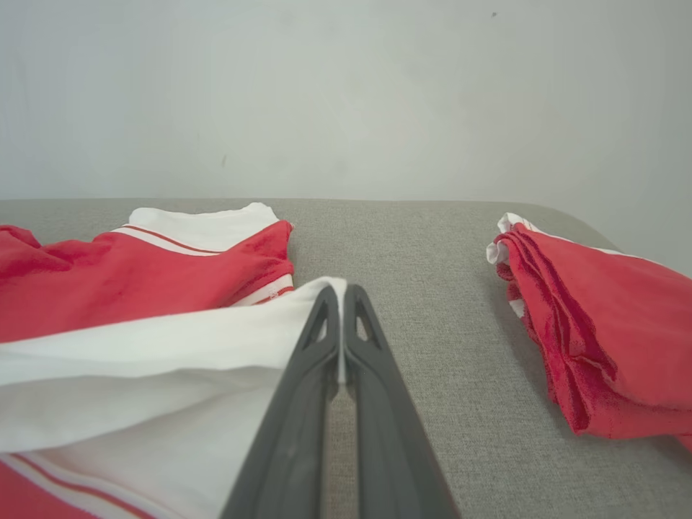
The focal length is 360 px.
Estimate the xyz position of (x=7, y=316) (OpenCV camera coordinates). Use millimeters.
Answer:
(-209, 35, 214)

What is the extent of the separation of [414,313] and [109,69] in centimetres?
55.9

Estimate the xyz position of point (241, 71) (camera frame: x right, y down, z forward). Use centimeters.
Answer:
(-14.6, -26.3, 52.0)

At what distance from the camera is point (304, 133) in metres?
0.560

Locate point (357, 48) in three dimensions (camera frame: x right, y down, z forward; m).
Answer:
(0.017, -0.288, 0.505)

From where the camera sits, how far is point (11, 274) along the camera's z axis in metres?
0.238

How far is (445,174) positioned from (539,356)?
16.76 inches

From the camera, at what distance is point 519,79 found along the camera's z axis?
516 mm

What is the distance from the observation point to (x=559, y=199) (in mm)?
601

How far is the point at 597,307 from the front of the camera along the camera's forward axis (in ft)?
0.588

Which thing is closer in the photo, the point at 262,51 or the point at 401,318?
the point at 401,318

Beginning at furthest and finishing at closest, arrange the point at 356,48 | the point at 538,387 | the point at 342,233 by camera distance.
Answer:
the point at 356,48 > the point at 342,233 > the point at 538,387

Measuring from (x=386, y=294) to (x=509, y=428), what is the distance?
11.8cm

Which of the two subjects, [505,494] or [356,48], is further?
[356,48]

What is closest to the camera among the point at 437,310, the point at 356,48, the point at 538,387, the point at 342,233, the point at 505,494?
the point at 505,494

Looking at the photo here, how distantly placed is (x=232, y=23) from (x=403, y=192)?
33.6 cm

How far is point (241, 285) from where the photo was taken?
9.10 inches

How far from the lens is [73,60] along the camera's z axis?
20.06 inches

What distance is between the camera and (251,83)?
527 millimetres

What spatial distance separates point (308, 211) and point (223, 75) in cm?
28.3

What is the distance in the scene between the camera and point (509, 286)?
25.1 centimetres

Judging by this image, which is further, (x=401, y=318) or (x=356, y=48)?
(x=356, y=48)

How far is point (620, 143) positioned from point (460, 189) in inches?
10.04
